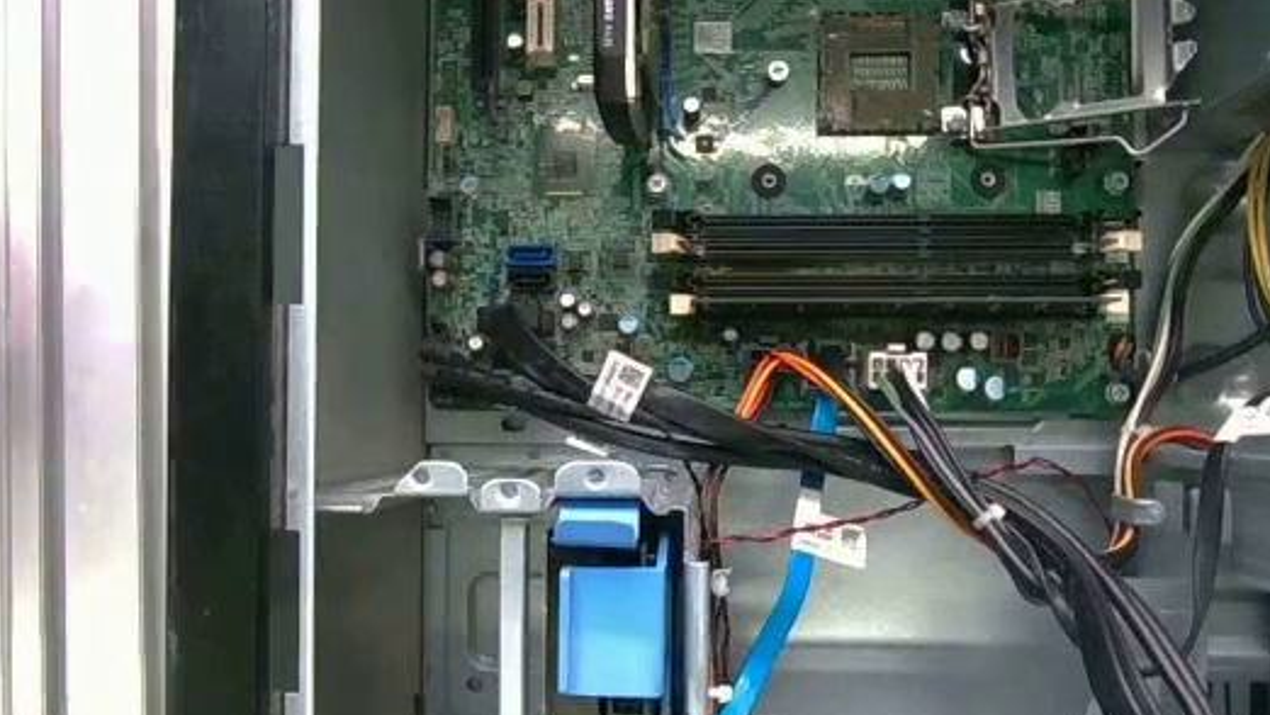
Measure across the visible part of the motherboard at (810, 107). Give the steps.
Physical span ≈ 21.7 cm
Endpoints: (431, 107), (1054, 107)
Span in the image = 1054 - 431 = 623 px
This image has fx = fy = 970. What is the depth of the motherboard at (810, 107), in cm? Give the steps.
Distance from the camera = focal length × physical span / span in the image = 970 × 21.7 / 623 = 33.8 cm
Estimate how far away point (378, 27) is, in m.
0.28
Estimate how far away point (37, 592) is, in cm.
36.9
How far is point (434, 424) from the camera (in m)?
0.35
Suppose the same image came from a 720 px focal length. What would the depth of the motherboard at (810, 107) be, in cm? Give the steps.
Distance from the camera = focal length × physical span / span in the image = 720 × 21.7 / 623 = 25.1 cm
